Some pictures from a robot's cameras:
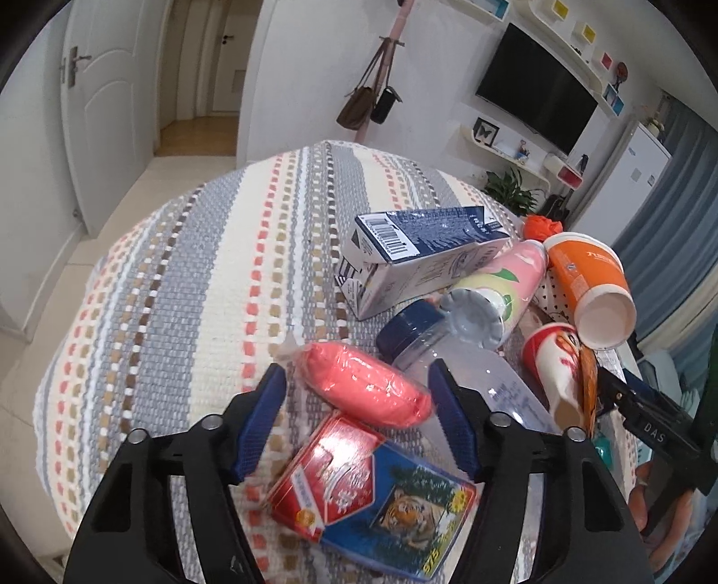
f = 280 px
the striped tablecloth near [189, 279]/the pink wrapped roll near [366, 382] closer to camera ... The pink wrapped roll.
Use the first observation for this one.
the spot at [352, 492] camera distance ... 3.7 in.
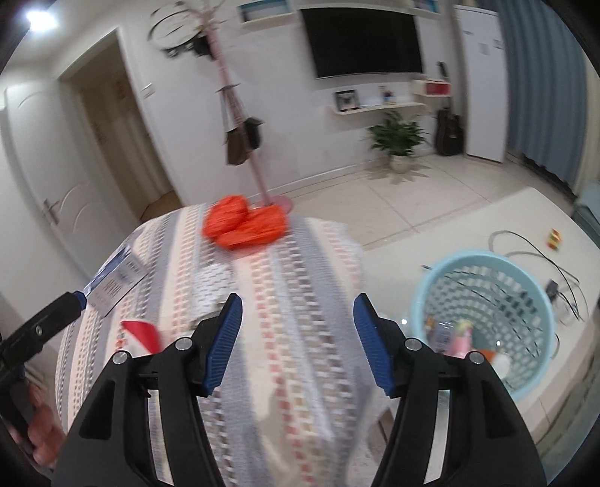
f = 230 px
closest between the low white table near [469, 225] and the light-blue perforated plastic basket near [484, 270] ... The light-blue perforated plastic basket.
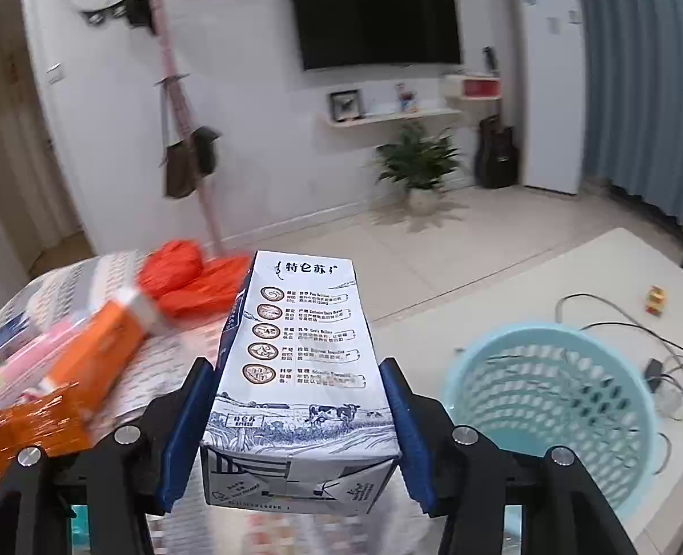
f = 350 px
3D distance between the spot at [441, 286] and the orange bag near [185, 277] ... 52.0 in.
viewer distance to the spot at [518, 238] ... 69.4 in.
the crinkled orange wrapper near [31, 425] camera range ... 6.5 in.
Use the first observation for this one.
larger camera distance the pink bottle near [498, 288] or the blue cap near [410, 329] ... The pink bottle.
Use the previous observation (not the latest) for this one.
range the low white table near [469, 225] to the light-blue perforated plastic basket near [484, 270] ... 19.5 in.
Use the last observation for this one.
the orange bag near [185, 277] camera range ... 12.7 in.
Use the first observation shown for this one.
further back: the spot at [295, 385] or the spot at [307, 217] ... The spot at [307, 217].
